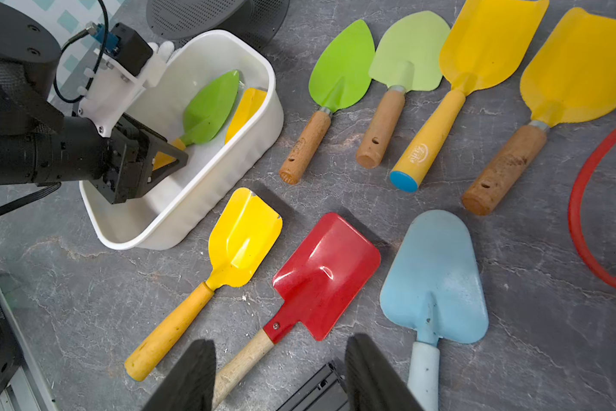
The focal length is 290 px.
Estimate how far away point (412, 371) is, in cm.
21.1
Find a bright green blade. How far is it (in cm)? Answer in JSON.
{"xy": [338, 81], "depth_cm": 33.2}
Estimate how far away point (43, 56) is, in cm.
19.2
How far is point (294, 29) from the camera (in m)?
0.394
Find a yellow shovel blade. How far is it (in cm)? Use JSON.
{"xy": [249, 224], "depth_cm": 30.3}
